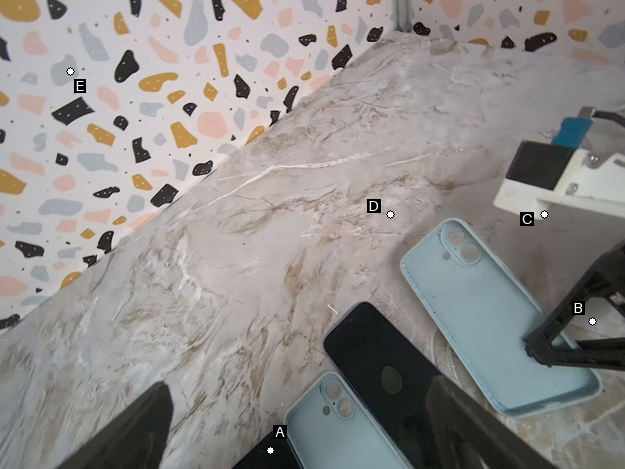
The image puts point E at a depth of 39.4 cm.
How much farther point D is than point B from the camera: 12.2 cm.
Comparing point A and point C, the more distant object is point A.
